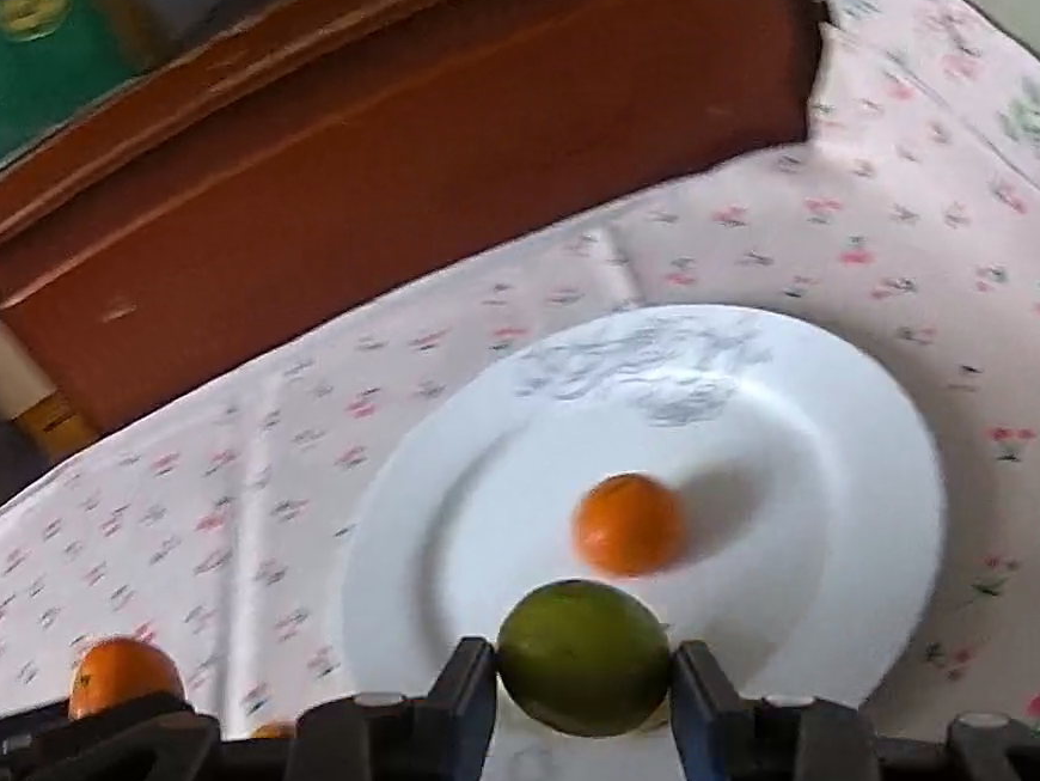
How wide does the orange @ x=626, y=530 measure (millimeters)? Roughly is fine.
34
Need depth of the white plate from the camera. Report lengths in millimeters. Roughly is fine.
289
